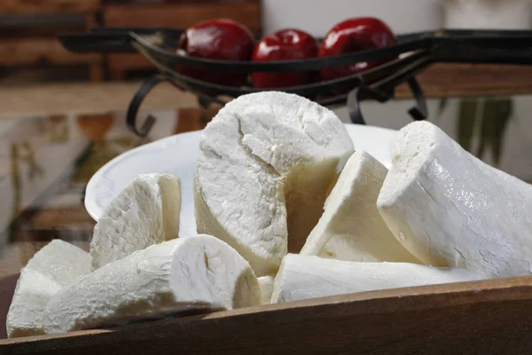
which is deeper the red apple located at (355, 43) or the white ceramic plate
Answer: the red apple
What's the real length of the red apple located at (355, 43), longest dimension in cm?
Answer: 7.9 cm
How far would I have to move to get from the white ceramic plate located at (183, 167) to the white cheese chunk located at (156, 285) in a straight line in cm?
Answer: 27.7 cm
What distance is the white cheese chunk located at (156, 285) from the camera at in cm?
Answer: 46.9 cm
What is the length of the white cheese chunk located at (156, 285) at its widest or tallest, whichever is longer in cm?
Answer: 10.9 cm
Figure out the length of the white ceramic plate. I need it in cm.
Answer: 24.9 cm
